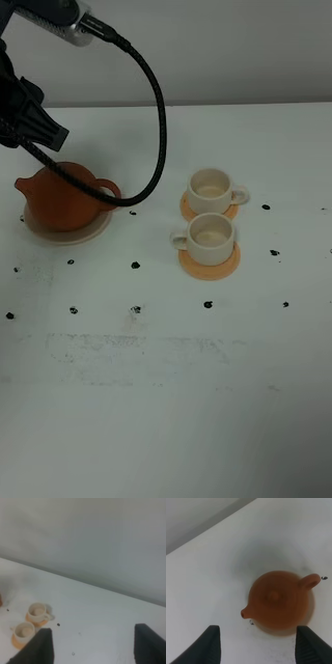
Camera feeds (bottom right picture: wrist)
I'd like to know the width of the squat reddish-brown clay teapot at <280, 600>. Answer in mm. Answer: Maybe 103 millimetres.
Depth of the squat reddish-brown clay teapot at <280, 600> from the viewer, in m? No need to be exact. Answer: Roughly 0.35 metres.
